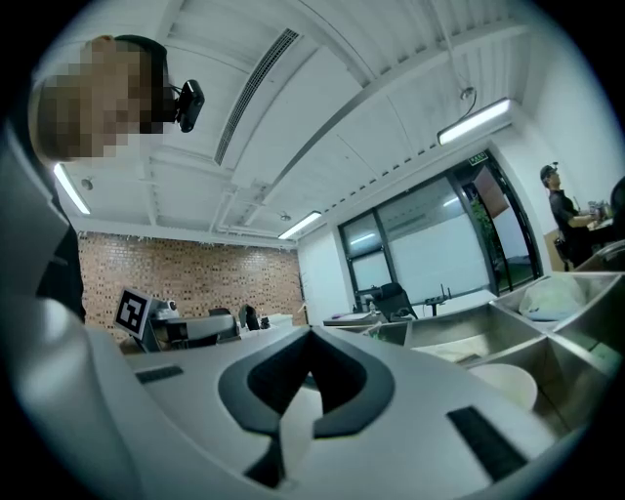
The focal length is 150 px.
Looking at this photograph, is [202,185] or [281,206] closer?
[202,185]

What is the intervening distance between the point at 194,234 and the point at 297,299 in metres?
3.037

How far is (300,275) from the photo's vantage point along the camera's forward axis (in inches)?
168.37

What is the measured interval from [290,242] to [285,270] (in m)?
0.819

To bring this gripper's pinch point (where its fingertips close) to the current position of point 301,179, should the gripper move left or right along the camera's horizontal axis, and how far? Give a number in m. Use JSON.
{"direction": "left", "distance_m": 0.164}

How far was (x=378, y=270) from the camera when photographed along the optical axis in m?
2.953

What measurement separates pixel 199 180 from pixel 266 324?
8.829 feet

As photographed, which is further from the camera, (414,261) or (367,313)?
(414,261)

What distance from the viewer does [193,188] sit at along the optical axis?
191.6 cm

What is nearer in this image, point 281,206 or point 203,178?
point 203,178

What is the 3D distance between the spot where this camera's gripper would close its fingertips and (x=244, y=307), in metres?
2.632

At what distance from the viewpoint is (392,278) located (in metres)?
2.680

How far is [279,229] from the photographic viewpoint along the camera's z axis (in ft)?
13.000

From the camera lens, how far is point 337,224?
3718mm

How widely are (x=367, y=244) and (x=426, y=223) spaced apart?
4.246 ft

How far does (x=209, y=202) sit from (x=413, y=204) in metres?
3.915

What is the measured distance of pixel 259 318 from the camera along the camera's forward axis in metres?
3.154

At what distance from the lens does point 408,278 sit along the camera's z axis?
251.4 cm

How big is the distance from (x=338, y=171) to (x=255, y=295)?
10.415ft

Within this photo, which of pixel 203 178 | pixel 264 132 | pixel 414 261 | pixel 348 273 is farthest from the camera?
pixel 348 273

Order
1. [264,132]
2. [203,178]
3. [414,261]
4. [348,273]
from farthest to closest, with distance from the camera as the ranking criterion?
1. [348,273]
2. [414,261]
3. [203,178]
4. [264,132]

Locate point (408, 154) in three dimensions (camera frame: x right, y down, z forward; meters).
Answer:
(1.690, -1.636, 2.031)

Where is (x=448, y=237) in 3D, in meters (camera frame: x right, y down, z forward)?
(2.431, -0.194, 2.050)

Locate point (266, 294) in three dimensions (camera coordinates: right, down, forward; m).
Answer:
(-1.130, 1.140, 3.497)

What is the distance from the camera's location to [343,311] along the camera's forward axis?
3.062 m

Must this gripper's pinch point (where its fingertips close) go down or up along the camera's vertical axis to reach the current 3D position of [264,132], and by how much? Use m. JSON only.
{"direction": "up", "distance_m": 1.130}

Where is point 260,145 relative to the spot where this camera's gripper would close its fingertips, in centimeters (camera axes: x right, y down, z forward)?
(-50.3, -107.7, 114.3)
